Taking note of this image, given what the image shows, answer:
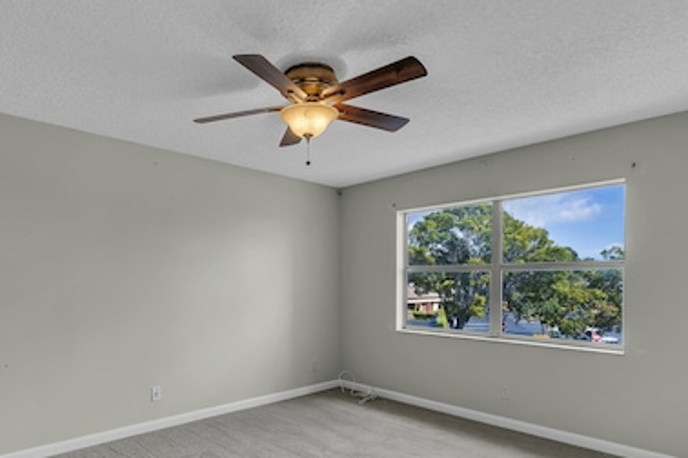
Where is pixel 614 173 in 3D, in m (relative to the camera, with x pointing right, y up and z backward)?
(1.90, 0.37, -3.93)

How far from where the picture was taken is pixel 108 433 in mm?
3260

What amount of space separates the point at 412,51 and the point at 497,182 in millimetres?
2252

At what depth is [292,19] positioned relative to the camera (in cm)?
214

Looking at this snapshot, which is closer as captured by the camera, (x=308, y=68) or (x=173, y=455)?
(x=308, y=68)

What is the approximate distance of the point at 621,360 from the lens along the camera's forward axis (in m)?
3.77

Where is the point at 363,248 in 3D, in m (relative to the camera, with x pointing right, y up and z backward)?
(0.16, -0.24, -5.43)

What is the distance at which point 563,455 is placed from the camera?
3.63 m

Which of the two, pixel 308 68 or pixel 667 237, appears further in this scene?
pixel 667 237

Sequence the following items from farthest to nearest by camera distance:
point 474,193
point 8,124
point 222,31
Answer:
point 474,193 > point 8,124 > point 222,31

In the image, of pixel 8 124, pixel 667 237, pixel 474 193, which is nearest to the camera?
pixel 8 124

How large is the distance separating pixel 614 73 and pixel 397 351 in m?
3.06

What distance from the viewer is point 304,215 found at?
17.3 feet

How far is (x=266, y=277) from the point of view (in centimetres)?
477

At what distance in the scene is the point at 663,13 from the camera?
238 cm

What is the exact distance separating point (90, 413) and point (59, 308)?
854 millimetres

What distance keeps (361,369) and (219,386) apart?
1.77 m

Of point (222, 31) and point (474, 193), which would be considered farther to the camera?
point (474, 193)

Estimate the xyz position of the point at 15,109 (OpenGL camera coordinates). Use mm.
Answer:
(-2207, 805, -2900)

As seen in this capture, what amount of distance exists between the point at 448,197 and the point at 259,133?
6.72ft

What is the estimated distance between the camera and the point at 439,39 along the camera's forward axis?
2.44 m

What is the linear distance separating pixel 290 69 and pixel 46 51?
1.23 meters

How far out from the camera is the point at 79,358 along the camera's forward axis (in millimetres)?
3173
